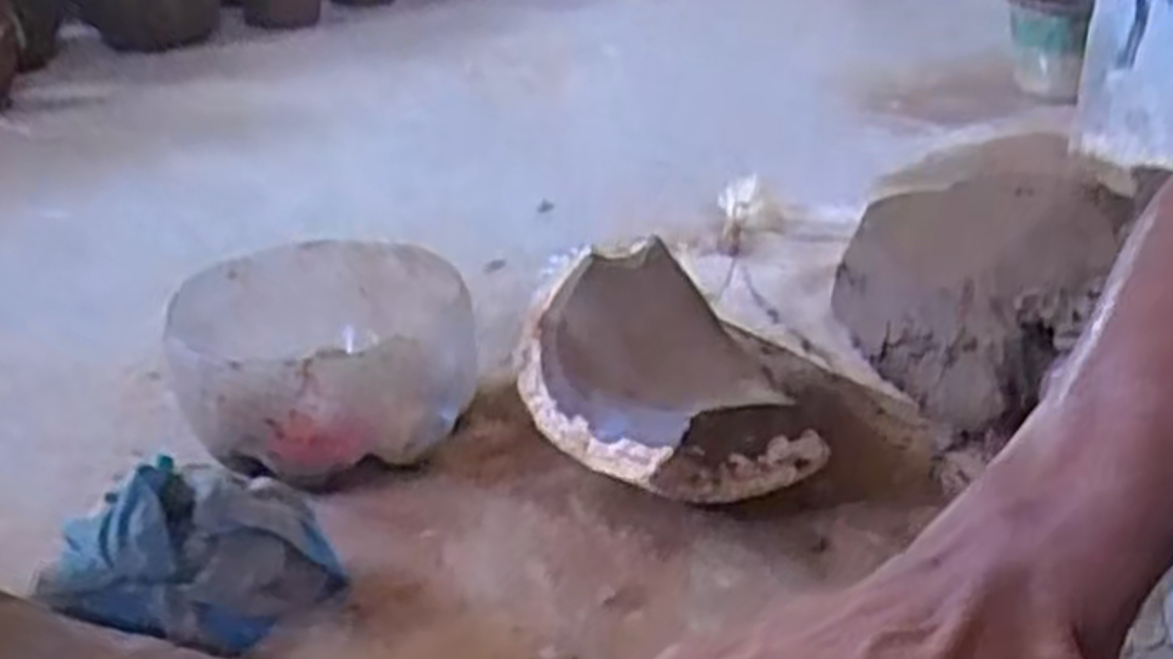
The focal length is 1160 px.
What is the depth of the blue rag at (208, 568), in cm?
76.1
